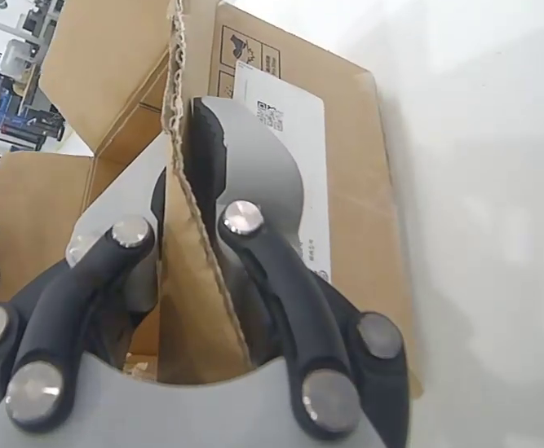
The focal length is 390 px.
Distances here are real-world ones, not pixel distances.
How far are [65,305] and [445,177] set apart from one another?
27.4 centimetres

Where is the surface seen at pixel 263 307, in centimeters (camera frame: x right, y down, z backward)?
(-0.3, 1.6, -8.4)

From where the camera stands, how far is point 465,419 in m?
0.265

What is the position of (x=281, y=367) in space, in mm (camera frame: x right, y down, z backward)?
(1, 23, -71)

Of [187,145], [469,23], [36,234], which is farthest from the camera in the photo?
[36,234]

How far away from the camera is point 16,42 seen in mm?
3215

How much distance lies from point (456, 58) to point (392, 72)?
2.14 inches

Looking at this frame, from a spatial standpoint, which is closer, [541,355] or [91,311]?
[91,311]

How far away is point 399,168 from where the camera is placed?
320 mm

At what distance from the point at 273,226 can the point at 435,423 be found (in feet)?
0.786

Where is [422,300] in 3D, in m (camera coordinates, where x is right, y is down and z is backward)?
(0.095, 0.049, -0.294)

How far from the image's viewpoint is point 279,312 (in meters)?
0.078

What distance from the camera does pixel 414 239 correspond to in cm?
30.3

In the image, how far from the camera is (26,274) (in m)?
0.393

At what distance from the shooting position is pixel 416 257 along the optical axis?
0.987ft

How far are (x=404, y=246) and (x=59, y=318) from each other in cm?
27.3

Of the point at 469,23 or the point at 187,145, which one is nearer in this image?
the point at 187,145

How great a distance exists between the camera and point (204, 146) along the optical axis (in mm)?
110

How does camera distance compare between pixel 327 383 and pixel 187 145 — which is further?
pixel 187 145

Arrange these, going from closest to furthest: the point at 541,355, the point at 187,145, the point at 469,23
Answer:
the point at 187,145
the point at 541,355
the point at 469,23

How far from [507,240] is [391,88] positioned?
14.6cm

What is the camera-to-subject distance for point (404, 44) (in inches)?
12.89

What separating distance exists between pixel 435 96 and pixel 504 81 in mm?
47
